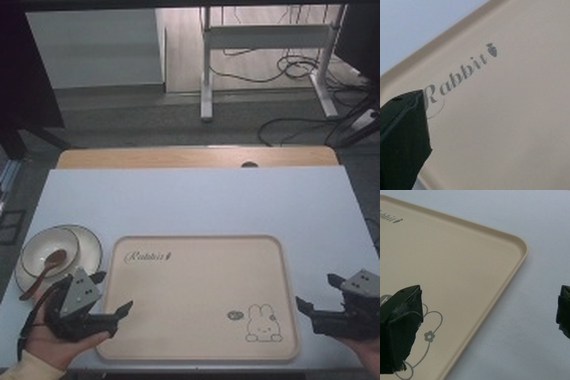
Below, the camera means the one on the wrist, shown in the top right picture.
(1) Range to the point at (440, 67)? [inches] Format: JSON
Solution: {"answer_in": 10.5}
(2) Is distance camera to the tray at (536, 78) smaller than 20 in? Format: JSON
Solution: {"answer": true}
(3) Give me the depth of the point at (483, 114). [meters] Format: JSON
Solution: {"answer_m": 0.223}
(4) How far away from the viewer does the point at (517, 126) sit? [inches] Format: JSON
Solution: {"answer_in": 8.3}
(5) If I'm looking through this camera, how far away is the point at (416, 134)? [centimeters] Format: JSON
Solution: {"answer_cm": 9.8}
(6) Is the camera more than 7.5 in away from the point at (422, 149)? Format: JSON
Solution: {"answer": false}
